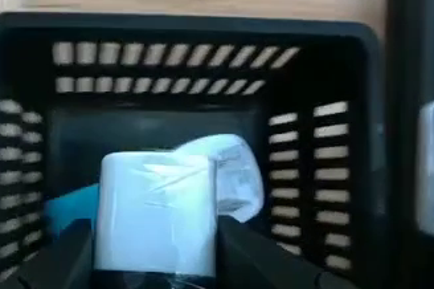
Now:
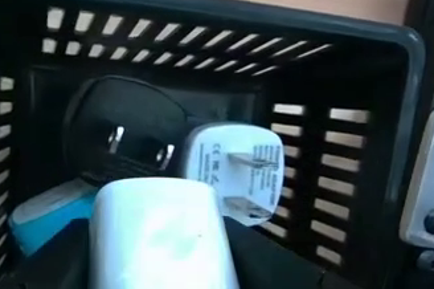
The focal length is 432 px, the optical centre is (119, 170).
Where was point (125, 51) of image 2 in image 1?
[127, 81]
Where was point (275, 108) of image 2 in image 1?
[274, 120]
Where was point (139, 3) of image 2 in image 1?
[129, 27]
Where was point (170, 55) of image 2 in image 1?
[166, 80]
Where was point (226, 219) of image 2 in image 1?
moved
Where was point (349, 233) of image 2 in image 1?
[350, 213]
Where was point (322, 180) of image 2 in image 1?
[320, 172]
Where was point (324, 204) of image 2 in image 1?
[327, 195]
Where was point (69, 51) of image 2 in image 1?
[85, 87]
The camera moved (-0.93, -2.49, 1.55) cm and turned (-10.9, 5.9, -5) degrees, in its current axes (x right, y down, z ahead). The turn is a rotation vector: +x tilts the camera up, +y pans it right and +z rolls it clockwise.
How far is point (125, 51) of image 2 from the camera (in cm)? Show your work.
Match in image 1: (127, 81)
Lens distortion: small
Corrected for the turn = (127, 81) rotated by (10.9, -5.9, 5) degrees = (93, -10)
Disparity in y = -10 − 51 = -61 px
Pixels from centre = -10 − 170 = -180 px
Depth = (focal length × move down − pixels from centre × move ahead) ÷ disparity = (432 × (-2.49) − (-180) × 1.55) ÷ (-61) = (-1075.68 − (-279)) ÷ (-61) = -796.68 ÷ (-61) = 13.1 cm
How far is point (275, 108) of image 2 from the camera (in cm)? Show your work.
Match in image 1: (274, 120)
Lens distortion: small
Corrected for the turn = (274, 120) rotated by (10.9, -5.9, 5) degrees = (237, 49)
Disparity in y = 49 − 108 = -59 px
Pixels from centre = 49 − 170 = -121 px
Depth = (focal length × move down − pixels from centre × move ahead) ÷ disparity = (432 × (-2.49) − (-121) × 1.55) ÷ (-59) = (-1075.68 − (-187.55)) ÷ (-59) = -888.13 ÷ (-59) = 15.1 cm
